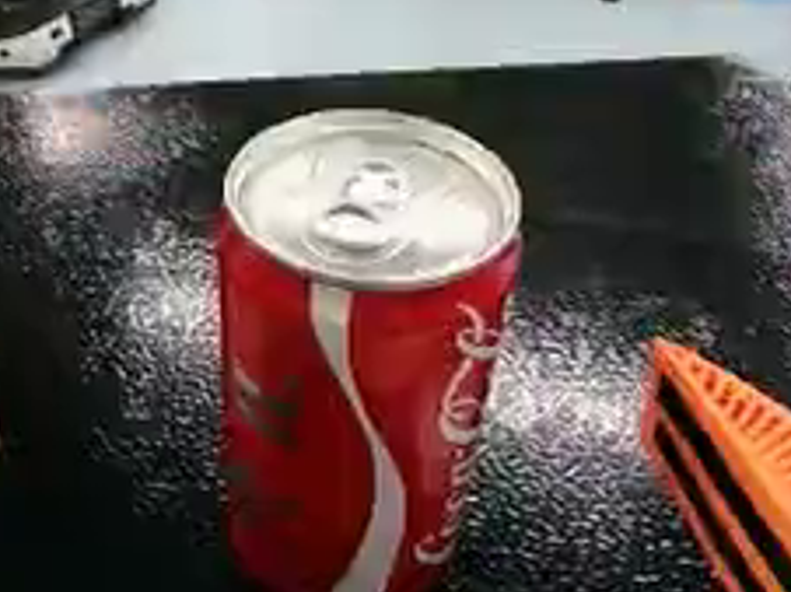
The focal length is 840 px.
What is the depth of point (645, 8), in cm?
258.5
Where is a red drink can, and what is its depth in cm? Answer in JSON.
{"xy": [365, 253], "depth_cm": 14.6}
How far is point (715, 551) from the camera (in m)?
0.15
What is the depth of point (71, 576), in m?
0.20
